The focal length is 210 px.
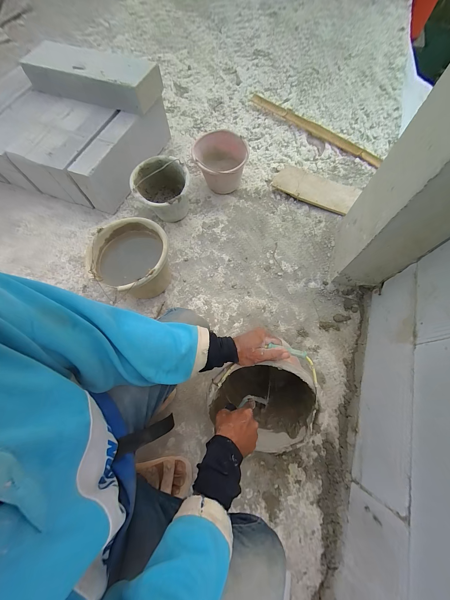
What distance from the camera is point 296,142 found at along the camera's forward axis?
112.7 centimetres

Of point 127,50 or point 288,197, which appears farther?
point 127,50

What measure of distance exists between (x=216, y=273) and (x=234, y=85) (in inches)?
57.00

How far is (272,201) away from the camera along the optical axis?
98.5 centimetres

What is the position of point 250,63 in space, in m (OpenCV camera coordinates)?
(0.178, -1.657, 1.474)

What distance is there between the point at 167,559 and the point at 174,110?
1794 mm

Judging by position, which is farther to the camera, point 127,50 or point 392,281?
point 127,50

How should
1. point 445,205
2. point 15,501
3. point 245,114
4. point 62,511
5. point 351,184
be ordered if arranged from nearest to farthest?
point 15,501 → point 62,511 → point 445,205 → point 351,184 → point 245,114

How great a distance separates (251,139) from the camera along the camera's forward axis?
1172mm

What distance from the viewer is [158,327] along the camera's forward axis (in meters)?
0.416

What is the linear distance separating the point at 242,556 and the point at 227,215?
3.330 feet

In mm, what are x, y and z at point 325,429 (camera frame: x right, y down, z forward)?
(307, 395, 641)

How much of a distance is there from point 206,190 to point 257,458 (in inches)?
42.54

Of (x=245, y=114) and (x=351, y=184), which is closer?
(x=351, y=184)

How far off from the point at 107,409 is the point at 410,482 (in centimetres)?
60.6

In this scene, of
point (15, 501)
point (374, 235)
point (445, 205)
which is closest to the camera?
point (15, 501)

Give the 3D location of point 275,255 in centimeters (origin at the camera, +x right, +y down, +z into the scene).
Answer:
(21.1, -18.5, 87.7)

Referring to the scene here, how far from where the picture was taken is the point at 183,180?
0.886 m

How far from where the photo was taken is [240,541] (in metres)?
0.359

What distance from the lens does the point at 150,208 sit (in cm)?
97.7

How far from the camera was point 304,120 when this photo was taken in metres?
1.214

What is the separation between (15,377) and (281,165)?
1.251m

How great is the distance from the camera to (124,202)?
3.220ft
